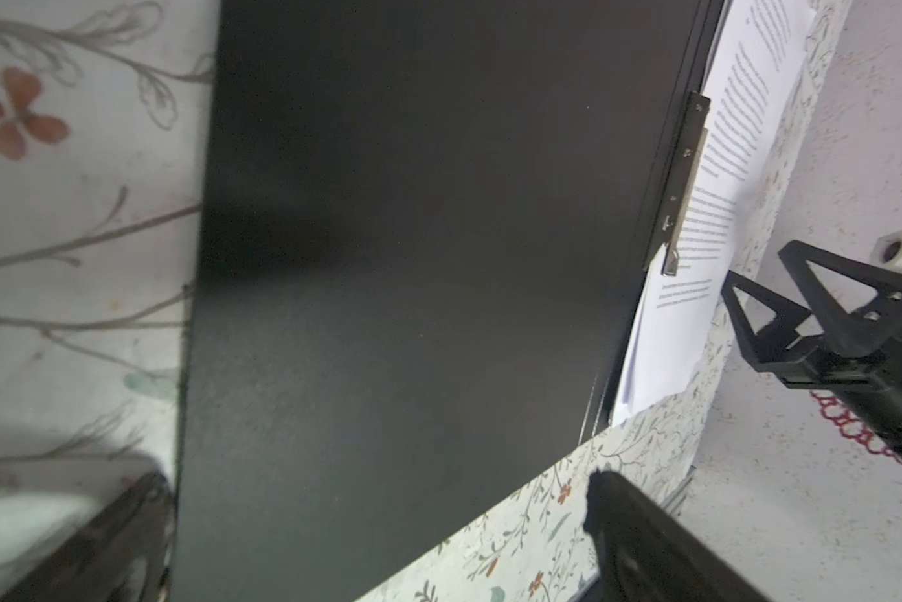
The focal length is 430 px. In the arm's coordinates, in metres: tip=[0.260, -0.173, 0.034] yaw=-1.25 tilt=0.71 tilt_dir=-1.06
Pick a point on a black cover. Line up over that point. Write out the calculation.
Black cover: at (469, 21)
Going straight down, the gripper lands at: (310, 423)
Offset right in the image ~ 0.055 m
Offset up in the image ~ 0.095 m
Image right, in the arm's axes = (cos(yaw), sin(yaw)) = (cos(-1.25), sin(-1.25)) = (0.315, -0.949)
Image up, in the arm's axes = (-sin(yaw), cos(yaw)) = (0.949, 0.315)
Move = offset right * image right + offset up * image up = 0.055 * (0.315, -0.949) + 0.095 * (0.949, 0.315) = (0.107, -0.022) m
Goal = tip + move = (0.260, -0.173) + (0.107, -0.022) = (0.367, -0.195) m
Distance to move = sqrt(0.107**2 + (-0.022)**2) = 0.109 m
Lined up before the move (within 0.02 m)? 0.109 >= 0.02, so no
